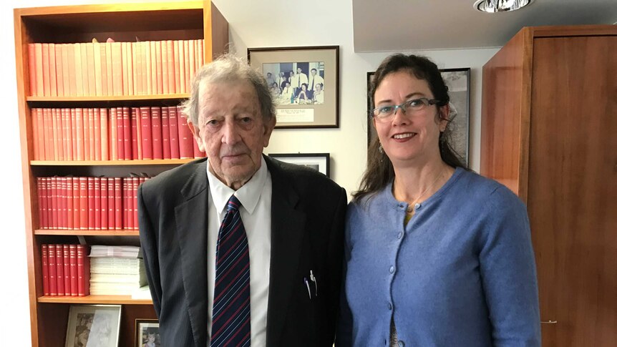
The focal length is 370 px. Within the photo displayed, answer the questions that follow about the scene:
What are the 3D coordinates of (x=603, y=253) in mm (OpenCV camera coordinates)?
(1230, 334, 1547)

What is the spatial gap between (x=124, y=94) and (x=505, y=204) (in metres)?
1.77

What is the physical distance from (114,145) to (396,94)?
1.52 meters

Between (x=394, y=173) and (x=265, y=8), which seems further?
(x=265, y=8)

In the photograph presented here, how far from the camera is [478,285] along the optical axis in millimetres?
921

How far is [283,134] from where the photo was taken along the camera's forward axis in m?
2.15

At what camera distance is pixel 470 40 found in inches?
76.6

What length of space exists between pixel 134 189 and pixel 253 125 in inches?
44.3

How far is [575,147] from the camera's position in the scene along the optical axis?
1527mm

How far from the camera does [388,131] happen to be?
3.35 ft

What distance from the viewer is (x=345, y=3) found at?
2092mm

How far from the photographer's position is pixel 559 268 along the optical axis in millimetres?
1566

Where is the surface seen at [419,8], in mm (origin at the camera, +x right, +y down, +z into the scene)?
(457, -680, 1533)

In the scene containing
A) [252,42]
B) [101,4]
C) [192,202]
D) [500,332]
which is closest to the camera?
[500,332]

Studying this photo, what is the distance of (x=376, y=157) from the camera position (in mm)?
1239

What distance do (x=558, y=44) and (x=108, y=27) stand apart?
7.24 feet

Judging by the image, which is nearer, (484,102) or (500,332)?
(500,332)

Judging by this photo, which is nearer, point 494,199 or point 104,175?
point 494,199

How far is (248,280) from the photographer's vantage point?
107 cm

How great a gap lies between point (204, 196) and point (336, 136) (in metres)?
1.15

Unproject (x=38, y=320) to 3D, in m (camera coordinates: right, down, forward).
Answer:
(-1.41, 0.77, 1.94)

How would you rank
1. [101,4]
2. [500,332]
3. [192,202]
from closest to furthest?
1. [500,332]
2. [192,202]
3. [101,4]

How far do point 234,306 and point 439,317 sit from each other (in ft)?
1.79
